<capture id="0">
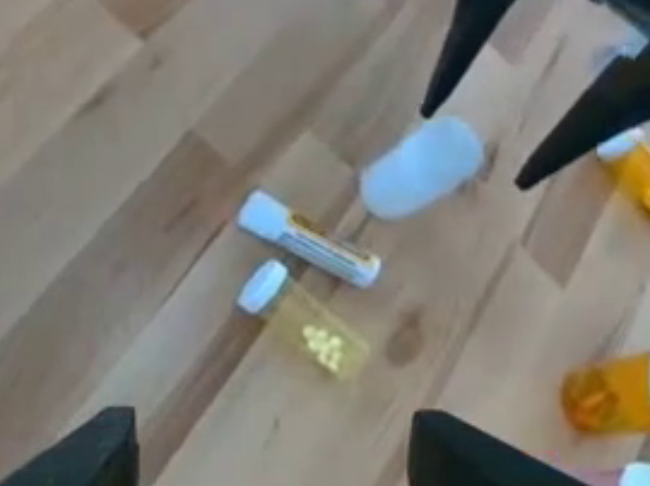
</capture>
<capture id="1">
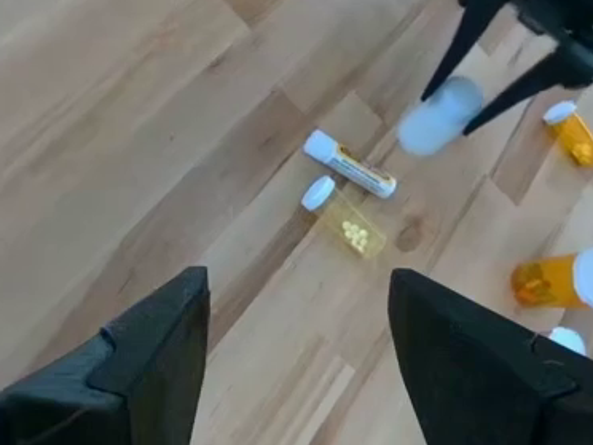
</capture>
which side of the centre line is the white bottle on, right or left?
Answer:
right
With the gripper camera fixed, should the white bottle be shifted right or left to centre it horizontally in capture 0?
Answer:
left
